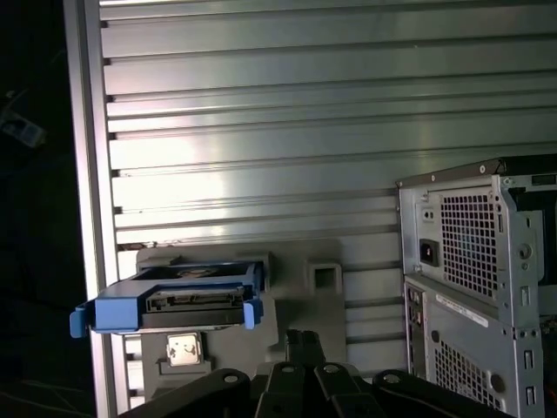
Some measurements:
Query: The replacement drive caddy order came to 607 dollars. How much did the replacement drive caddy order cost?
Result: 607 dollars
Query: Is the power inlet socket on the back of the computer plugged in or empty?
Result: The power inlet socket is empty.
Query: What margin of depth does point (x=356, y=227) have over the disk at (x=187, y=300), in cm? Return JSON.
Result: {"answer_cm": 15.8}
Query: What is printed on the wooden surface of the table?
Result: The table is metal, not wooden, and no print is visible.
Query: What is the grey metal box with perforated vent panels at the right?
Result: A desktop computer case
